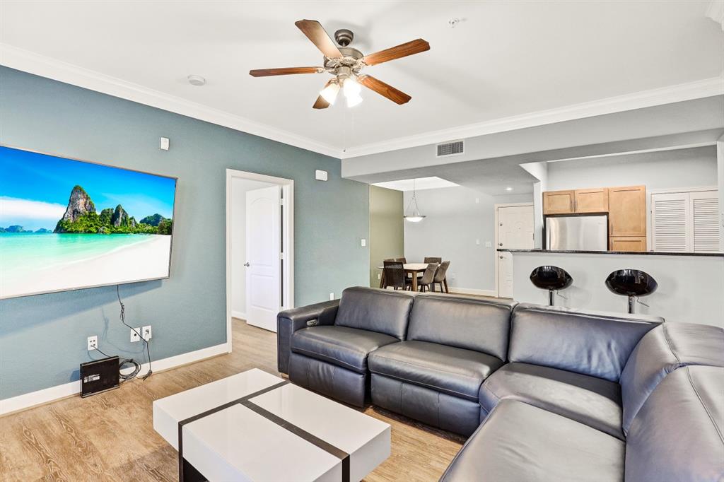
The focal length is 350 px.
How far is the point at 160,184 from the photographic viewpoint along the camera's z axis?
10.8 ft

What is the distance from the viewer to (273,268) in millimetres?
4824

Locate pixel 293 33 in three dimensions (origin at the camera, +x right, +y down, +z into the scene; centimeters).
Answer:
(-46, -141, 240)

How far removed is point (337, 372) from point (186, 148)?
8.86 feet

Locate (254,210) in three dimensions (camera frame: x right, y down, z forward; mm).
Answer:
(-1568, -437, 5152)

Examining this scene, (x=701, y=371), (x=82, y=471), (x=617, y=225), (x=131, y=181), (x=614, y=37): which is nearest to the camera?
(x=701, y=371)

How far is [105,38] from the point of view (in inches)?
96.7

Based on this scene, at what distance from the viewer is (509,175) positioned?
5273 mm

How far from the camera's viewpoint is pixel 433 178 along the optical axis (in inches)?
309

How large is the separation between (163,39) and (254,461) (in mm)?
2689

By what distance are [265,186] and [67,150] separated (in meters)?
2.57

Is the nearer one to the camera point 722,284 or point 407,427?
point 407,427

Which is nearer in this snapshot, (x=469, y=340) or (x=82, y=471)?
(x=82, y=471)

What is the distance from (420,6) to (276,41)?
1017 mm

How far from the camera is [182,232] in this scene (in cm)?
362

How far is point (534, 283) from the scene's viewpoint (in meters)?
3.79

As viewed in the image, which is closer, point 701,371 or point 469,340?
point 701,371

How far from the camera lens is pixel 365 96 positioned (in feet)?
11.2

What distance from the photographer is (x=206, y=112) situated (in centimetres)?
376

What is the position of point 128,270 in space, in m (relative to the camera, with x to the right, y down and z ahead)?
(-2.03, 0.25, 3.08)

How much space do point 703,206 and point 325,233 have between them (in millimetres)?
5396

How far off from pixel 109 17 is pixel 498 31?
8.22 ft

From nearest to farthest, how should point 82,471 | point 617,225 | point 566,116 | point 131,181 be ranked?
point 82,471, point 131,181, point 566,116, point 617,225
